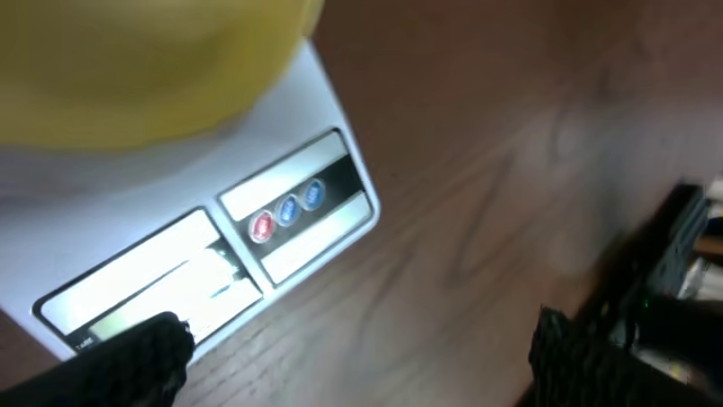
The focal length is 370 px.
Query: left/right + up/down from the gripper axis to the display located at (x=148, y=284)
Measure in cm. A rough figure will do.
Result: Left by 9 cm, down by 2 cm
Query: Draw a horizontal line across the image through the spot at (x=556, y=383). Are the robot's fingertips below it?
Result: No
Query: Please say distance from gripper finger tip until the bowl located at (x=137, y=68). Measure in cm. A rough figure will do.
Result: 11 cm
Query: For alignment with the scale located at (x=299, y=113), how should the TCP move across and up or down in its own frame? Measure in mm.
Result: Left by 29 mm, up by 34 mm
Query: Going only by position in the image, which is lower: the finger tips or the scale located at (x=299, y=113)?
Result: The finger tips
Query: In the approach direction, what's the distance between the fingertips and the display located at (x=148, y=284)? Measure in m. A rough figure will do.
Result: 0.05 m
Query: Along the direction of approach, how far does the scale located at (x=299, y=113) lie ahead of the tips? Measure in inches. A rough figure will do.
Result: 4 in
